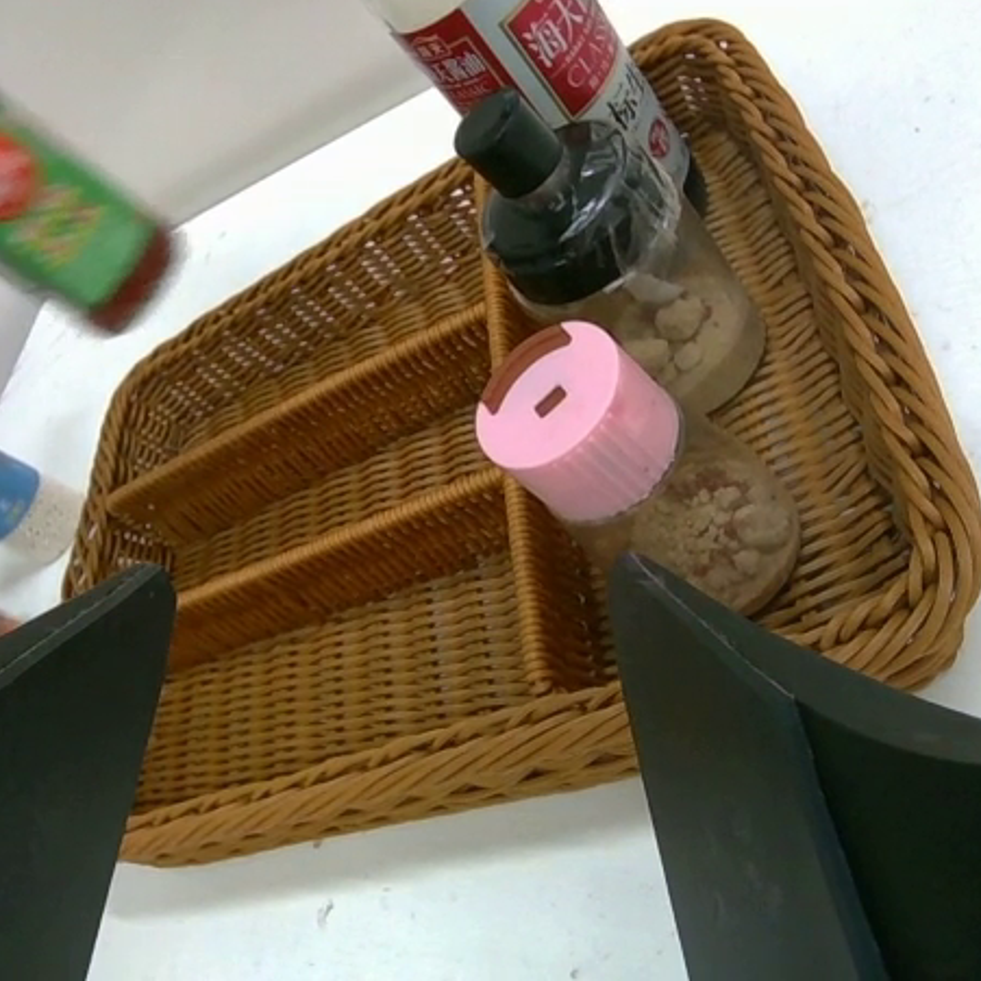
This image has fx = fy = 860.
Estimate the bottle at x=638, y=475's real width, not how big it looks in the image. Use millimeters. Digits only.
49
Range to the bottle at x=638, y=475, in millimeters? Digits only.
226
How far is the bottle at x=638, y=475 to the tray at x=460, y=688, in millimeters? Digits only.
147
